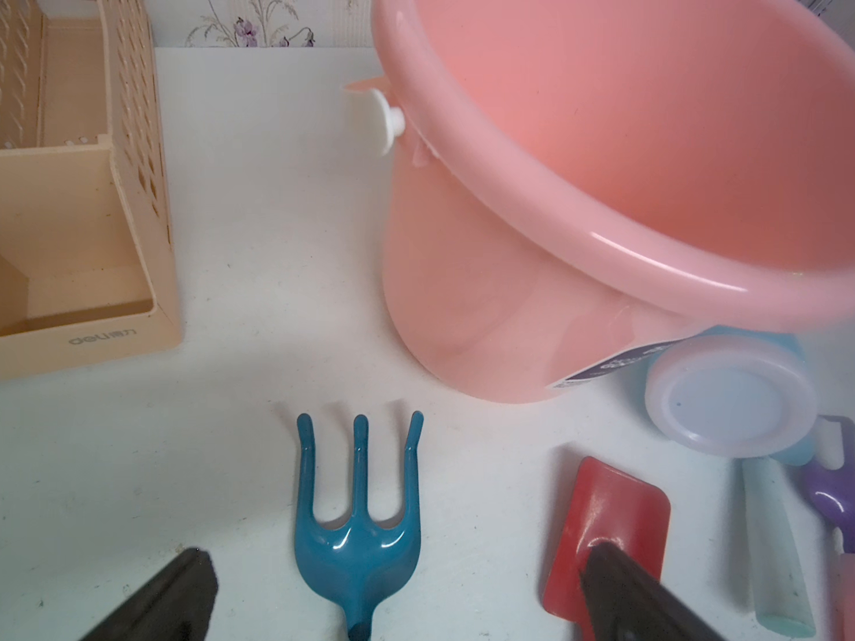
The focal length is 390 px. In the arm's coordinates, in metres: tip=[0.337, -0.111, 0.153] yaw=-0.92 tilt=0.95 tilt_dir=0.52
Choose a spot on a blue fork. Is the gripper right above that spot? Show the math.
Blue fork: at (357, 535)
Spot straight below the gripper: (357, 556)
Error right in the picture ≈ -0.001 m
Error up in the picture ≈ 0.009 m
Picture right, in the arm's axes = (cos(yaw), sin(yaw)) = (cos(-0.92), sin(-0.92)) = (0.606, -0.796)
Picture up, in the arm's axes = (-sin(yaw), cos(yaw)) = (0.796, 0.606)
Move = error right · picture right + error up · picture up = -0.001 · (0.606, -0.796) + 0.009 · (0.796, 0.606) = (0.007, 0.006) m
New position = tip + move = (0.337, -0.111) + (0.007, 0.006) = (0.344, -0.105) m
Distance to move = √(0.007² + 0.006²) = 0.009 m
Lined up (within 0.02 m)? 0.009 < 0.02, so yes
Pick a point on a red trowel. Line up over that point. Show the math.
Red trowel: at (607, 516)
Spot straight below the gripper: (357, 556)
Error right in the picture ≈ 0.157 m
Error up in the picture ≈ 0.020 m
Picture right, in the arm's axes = (cos(yaw), sin(yaw)) = (cos(-0.92), sin(-0.92)) = (0.606, -0.796)
Picture up, in the arm's axes = (-sin(yaw), cos(yaw)) = (0.796, 0.606)
Move = error right · picture right + error up · picture up = 0.157 · (0.606, -0.796) + 0.020 · (0.796, 0.606) = (0.111, -0.113) m
New position = tip + move = (0.337, -0.111) + (0.111, -0.113) = (0.448, -0.224) m
Distance to move = √(0.111² + (-0.113)²) = 0.158 m
Lined up before moving (within 0.02 m)? 0.158 ≥ 0.02, so no
